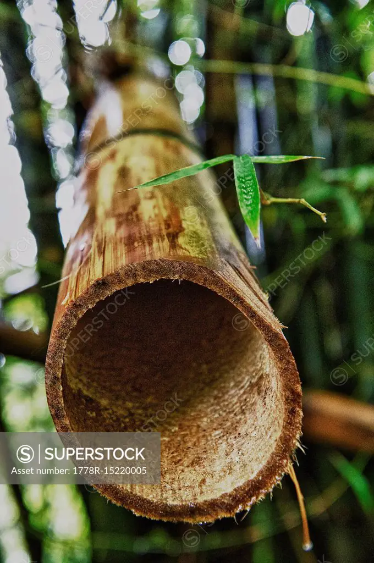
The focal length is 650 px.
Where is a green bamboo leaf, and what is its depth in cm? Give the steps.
Position in the image: (185, 172)
Endpoints: (117, 192), (234, 155)
Size in the image = sqrt((234 - 117)**2 + (192 - 155)**2) = 123 px
Physical size ~ 5.0 cm
Depth = focal length * physical size / size in the image = 650 * 5.0 / 123 = 26.4 cm
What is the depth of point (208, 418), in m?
0.29
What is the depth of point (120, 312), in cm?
31.0
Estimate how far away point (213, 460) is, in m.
0.27
